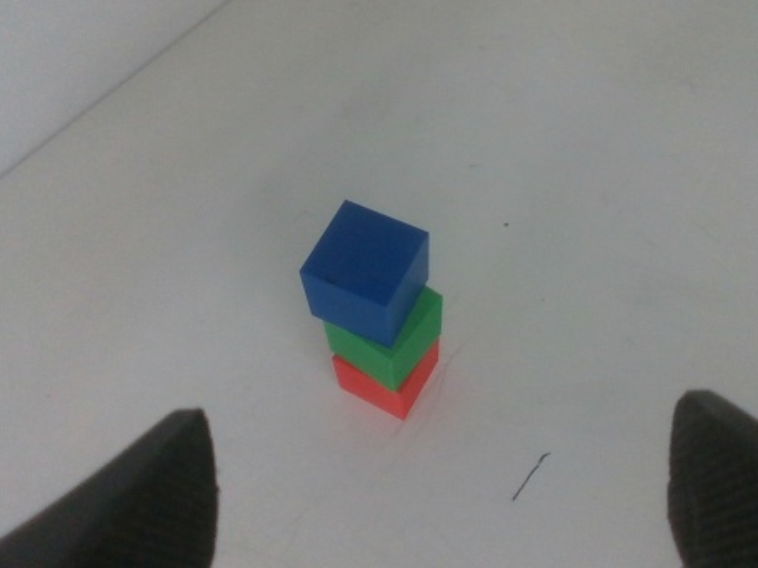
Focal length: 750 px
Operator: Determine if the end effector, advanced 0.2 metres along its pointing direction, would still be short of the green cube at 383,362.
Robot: Yes.
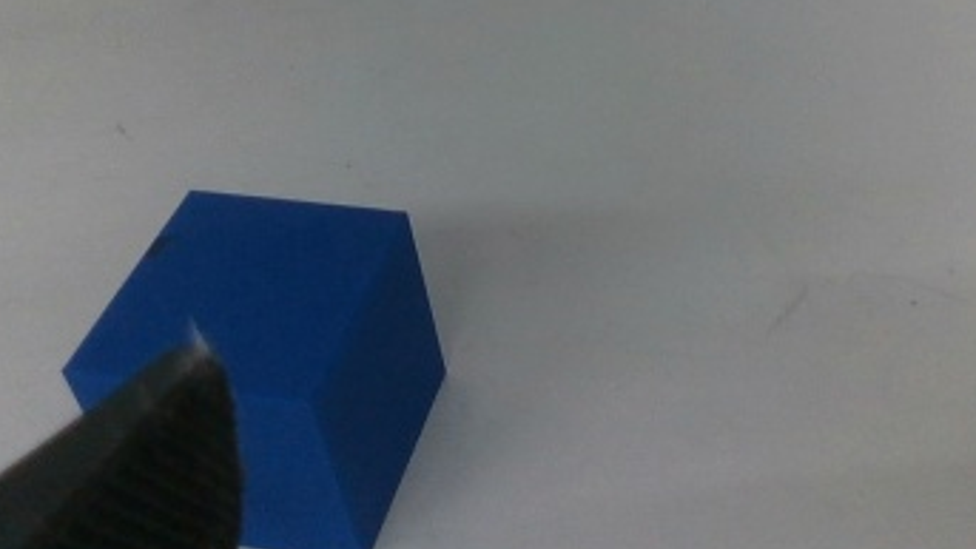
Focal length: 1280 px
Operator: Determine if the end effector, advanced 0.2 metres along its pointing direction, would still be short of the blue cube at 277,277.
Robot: No.
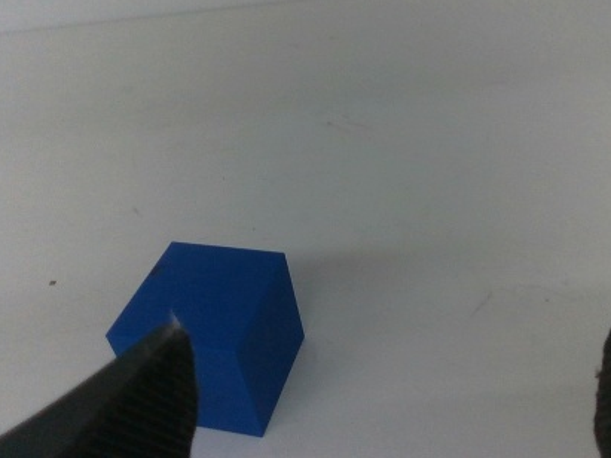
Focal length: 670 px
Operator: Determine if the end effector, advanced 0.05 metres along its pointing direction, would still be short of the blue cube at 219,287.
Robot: Yes.
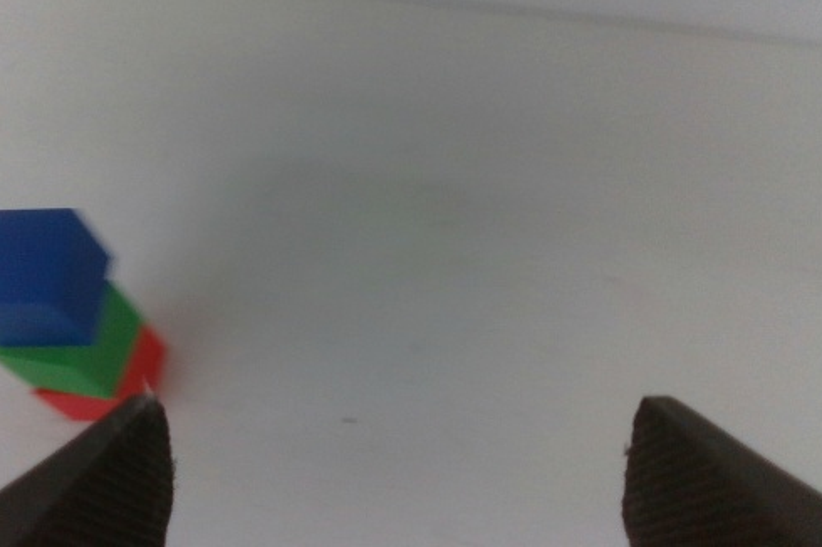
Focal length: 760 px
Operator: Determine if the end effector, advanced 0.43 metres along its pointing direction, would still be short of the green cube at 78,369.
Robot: No.
